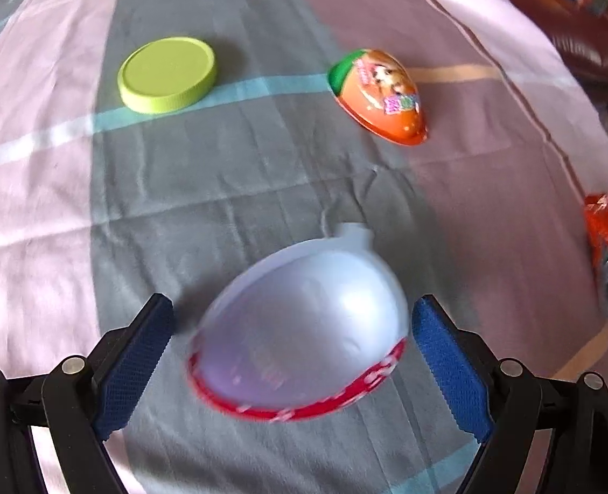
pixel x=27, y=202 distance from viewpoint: 12 centimeters.
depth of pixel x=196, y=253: 13 centimeters.
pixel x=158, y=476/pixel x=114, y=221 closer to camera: Pixel x=158, y=476.
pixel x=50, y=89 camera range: 15 centimeters.
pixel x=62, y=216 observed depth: 12 centimeters.
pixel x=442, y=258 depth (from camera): 15 centimeters.
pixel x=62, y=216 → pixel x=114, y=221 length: 3 centimeters.
